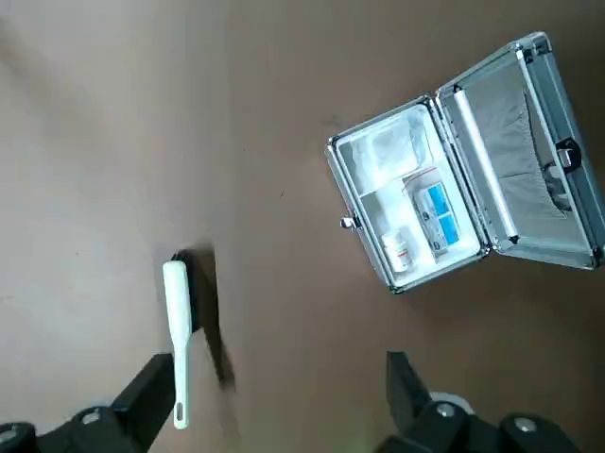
Query: Please report the distance between the lens and the surface at (89,55). I need it in centimetres.
Result: 61.2
Query: What distance separates the surface at (141,213) from the surface at (570,256) (centimetres)?
Result: 63.5
Query: How far is the surface at (109,422) from me, looking through this camera (centimetres)?
Result: 9.5
Query: is the surface at (299,221) closer than 120 cm to the camera
Result: Yes.
Query: Which lies at the greater depth: the surface at (570,256) or the surface at (101,417)?
Result: surface at (570,256)
Query: The surface at (299,221) to the surface at (109,422), how far (centimetres)?
Result: 55.4
Query: Say the depth of the surface at (181,415). I need it in centimetres.
Result: 64.3
